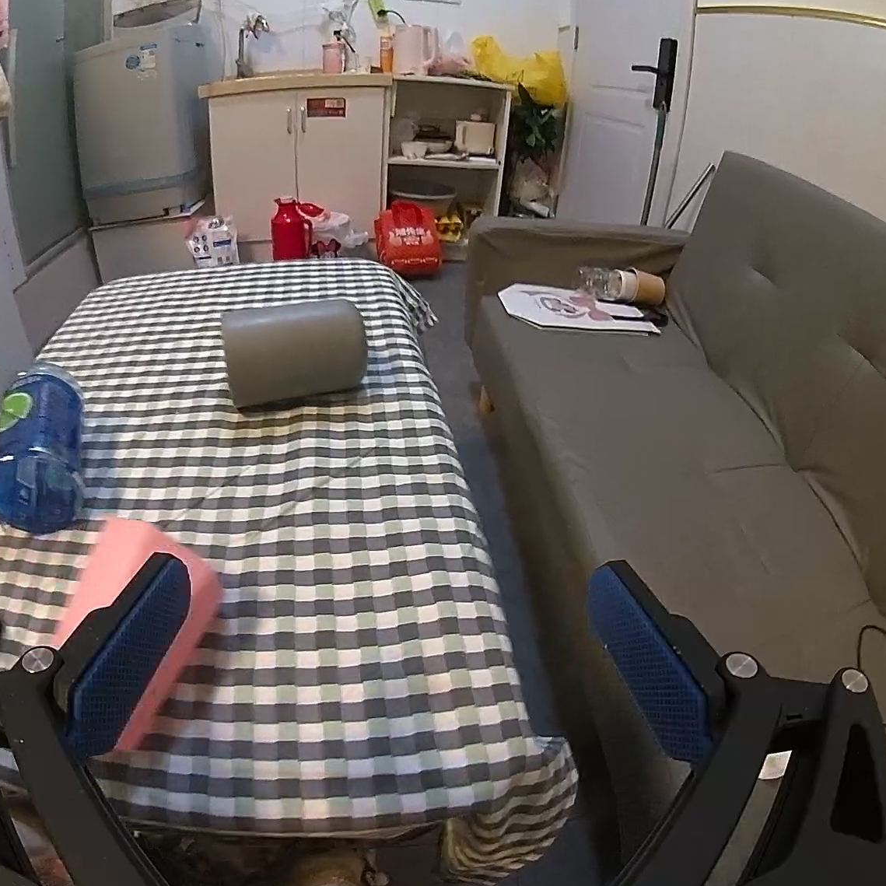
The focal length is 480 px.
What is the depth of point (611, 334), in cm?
90.1
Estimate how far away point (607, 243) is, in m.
0.989
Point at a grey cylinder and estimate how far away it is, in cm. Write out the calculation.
Position in the image: (307, 349)
Edge pixels: (225, 361), (366, 343)
Apparent size = sqrt((366 - 225)**2 + (361 - 343)**2) = 142 px
Real size ~ 9.9 cm
Distance from the camera = focal length * real size / apparent size = 480 * 9.9 / 142 = 33.5 cm
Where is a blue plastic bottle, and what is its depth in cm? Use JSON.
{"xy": [35, 472], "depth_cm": 22.2}
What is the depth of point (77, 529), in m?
0.253
